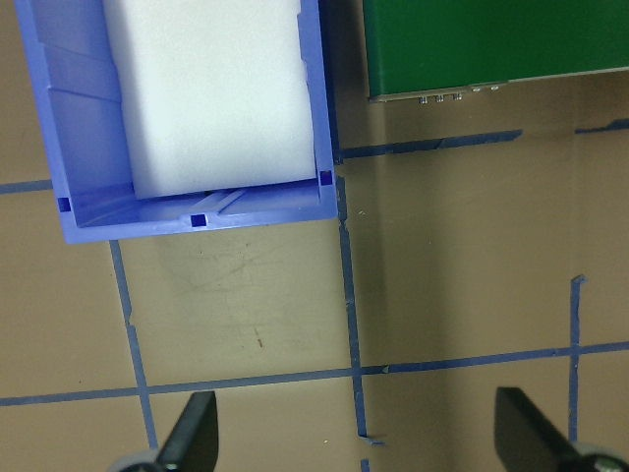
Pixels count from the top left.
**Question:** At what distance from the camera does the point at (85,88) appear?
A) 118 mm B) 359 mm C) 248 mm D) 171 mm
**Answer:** B

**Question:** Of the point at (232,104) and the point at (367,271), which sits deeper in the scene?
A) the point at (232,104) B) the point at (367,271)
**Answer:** B

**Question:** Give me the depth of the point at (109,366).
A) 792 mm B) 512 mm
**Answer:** B

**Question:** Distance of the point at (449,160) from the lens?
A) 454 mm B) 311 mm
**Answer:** A

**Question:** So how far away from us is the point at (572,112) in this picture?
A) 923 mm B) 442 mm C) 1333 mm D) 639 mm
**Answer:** B

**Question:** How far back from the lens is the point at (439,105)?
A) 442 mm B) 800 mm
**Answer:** A

